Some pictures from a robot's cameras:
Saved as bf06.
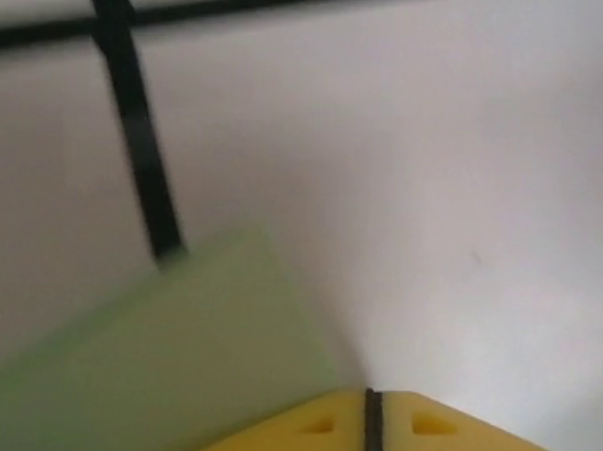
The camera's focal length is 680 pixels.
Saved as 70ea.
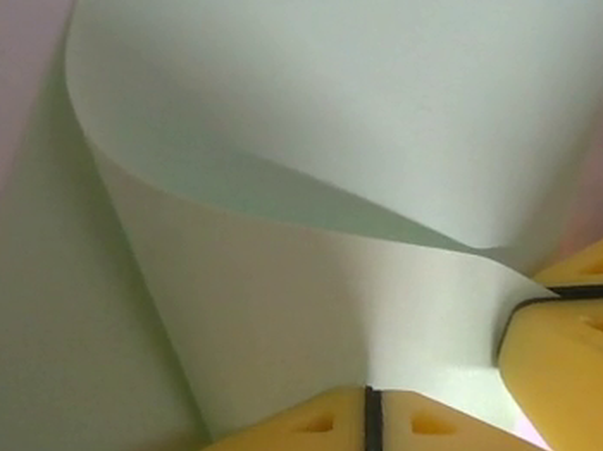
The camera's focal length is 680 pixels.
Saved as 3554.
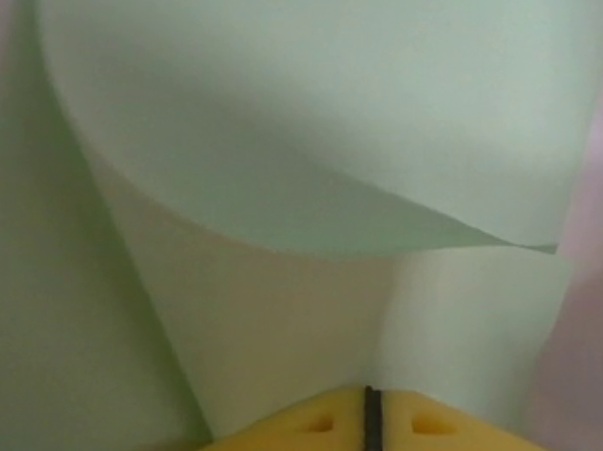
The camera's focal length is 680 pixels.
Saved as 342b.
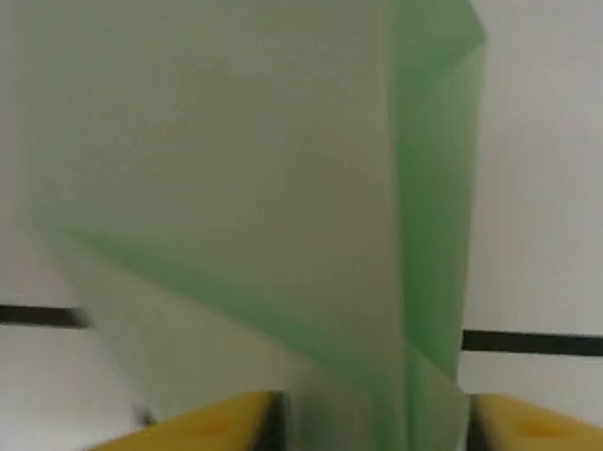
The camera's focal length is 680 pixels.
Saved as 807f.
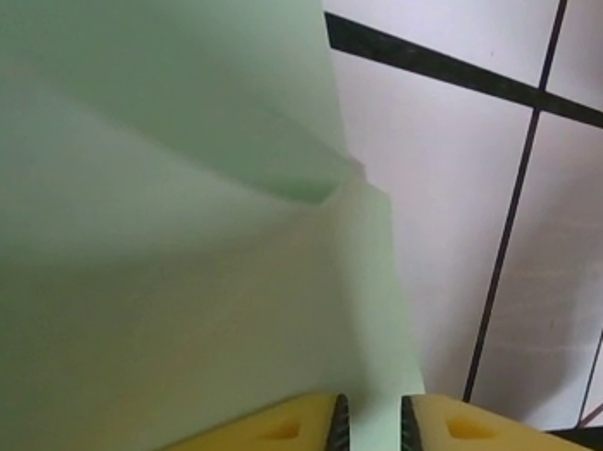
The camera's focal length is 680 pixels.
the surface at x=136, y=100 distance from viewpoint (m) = 0.064
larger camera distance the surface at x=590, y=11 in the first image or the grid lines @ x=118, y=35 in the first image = surface at x=590, y=11 in the first image
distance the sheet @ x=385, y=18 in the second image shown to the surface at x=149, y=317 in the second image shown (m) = 0.046
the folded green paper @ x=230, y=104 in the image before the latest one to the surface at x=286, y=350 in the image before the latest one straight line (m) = 0.048
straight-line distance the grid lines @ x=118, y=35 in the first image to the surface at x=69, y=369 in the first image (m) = 0.037
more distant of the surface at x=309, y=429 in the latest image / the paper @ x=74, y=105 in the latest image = surface at x=309, y=429 in the latest image
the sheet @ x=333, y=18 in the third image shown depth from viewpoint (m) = 0.080
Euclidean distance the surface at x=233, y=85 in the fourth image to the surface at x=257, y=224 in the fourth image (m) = 0.027
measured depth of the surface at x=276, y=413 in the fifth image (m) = 0.085
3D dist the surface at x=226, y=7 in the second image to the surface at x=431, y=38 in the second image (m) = 0.033
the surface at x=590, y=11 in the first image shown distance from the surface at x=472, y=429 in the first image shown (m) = 0.071
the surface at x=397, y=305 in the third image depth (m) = 0.099
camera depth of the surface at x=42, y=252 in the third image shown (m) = 0.067
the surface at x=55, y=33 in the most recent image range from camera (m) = 0.056
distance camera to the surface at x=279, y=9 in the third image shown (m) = 0.076
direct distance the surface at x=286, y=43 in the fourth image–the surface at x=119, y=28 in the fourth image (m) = 0.034
